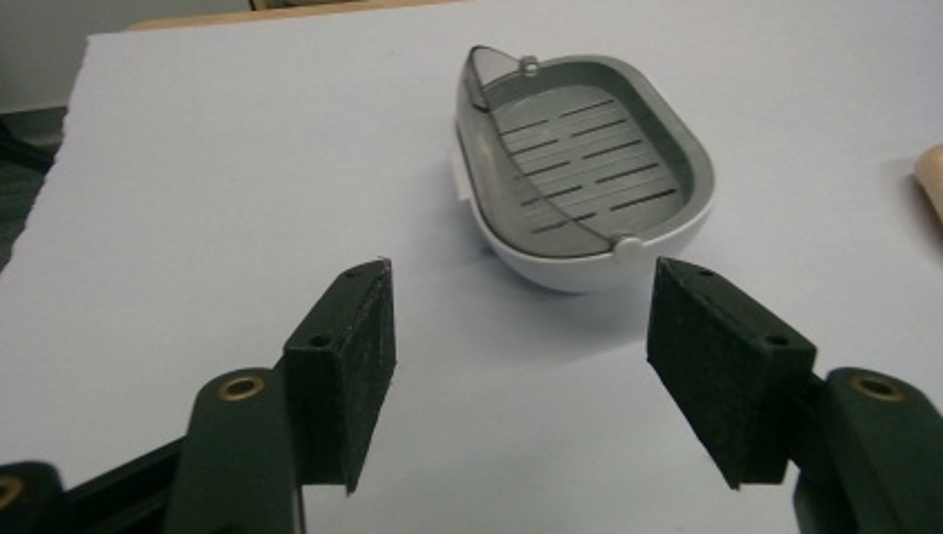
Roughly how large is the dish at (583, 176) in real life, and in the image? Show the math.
Actual size: about 10.0 cm
Edges: (455, 162), (714, 186)
Apparent size = sqrt((714 - 455)^2 + (186 - 162)^2) = 260 px
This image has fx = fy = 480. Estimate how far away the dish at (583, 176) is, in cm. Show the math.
Distance from the camera = focal length * actual size / apparent size = 480 * 10.0 / 260 = 18.5 cm
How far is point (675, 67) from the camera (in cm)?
33.5
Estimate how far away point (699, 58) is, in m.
0.35
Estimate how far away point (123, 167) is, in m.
0.25
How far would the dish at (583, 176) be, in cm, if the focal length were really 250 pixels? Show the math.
Distance from the camera = focal length * actual size / apparent size = 250 * 10.0 / 260 = 9.6 cm
